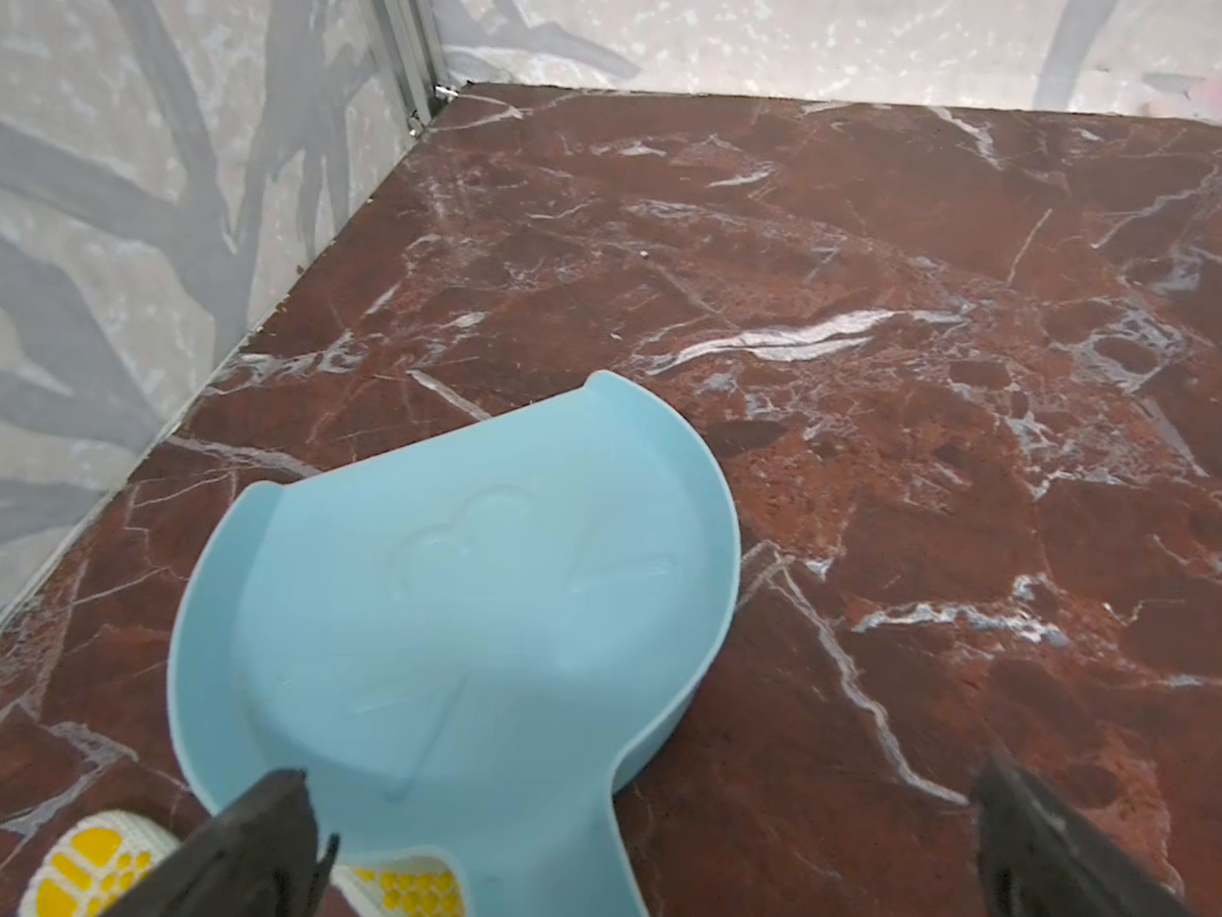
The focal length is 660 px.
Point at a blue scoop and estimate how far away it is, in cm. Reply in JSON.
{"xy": [458, 597], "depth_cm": 18.9}
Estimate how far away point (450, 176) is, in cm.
34.3
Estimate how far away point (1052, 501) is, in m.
0.205
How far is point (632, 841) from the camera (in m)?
0.154
